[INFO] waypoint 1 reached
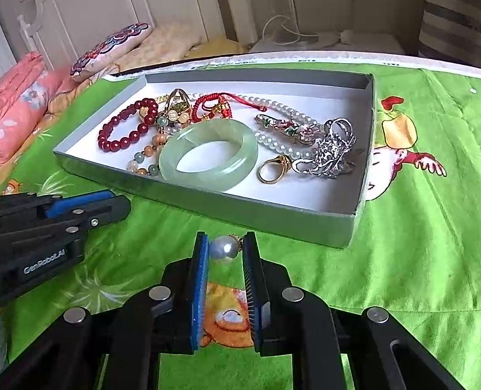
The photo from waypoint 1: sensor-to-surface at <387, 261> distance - 134 mm.
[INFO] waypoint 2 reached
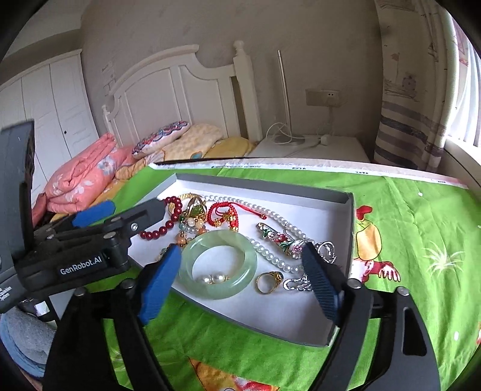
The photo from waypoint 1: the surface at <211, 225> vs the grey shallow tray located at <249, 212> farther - The surface at <211, 225>.
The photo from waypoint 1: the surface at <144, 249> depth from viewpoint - 173 mm.
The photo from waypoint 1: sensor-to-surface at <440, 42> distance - 474 mm.
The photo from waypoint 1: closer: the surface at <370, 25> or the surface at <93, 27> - The surface at <370, 25>.
